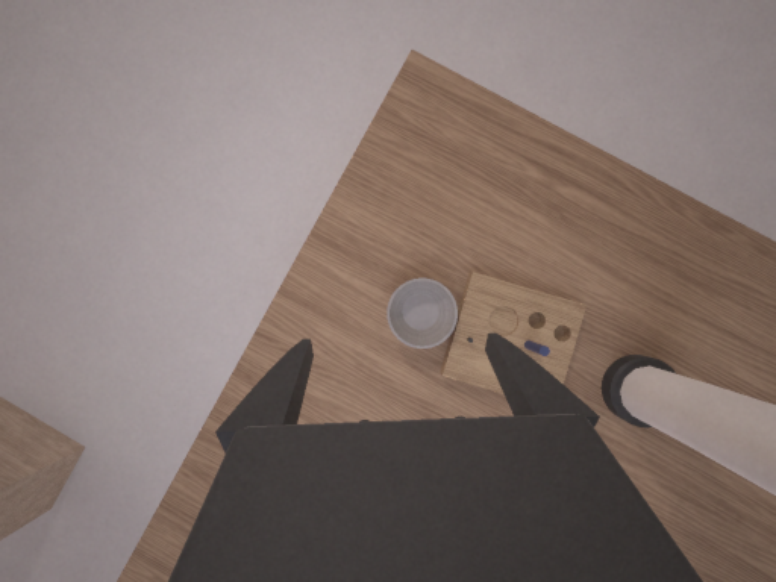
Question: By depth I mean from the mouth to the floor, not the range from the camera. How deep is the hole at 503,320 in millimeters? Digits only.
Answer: 5

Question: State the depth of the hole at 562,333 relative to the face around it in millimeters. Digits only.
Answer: 15

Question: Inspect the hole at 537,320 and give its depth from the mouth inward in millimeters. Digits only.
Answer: 16

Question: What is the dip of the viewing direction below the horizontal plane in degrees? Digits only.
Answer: 88

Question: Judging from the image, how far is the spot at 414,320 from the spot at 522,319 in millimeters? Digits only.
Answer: 137

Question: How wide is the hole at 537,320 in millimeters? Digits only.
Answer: 22

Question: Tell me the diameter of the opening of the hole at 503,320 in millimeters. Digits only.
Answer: 38

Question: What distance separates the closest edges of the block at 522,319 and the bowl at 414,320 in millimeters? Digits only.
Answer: 10

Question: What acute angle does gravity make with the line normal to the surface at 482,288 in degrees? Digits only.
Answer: 0

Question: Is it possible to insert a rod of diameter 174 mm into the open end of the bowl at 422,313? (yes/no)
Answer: No.

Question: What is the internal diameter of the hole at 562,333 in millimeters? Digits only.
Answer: 22

